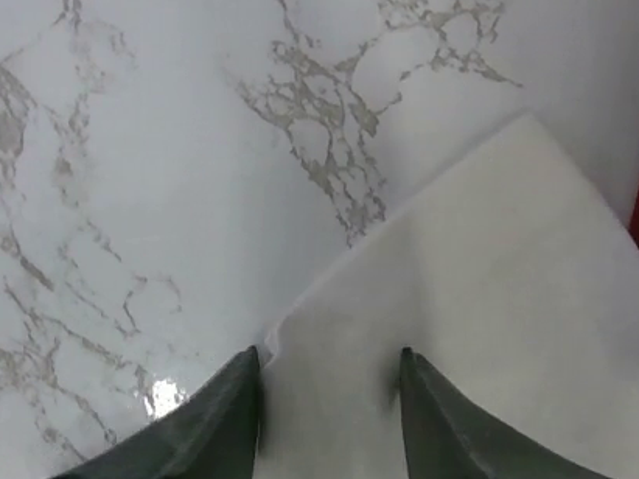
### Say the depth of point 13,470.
156 millimetres

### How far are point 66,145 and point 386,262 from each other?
85 millimetres

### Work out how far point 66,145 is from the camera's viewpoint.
155 millimetres

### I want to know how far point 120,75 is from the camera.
154 millimetres

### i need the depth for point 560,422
145 millimetres

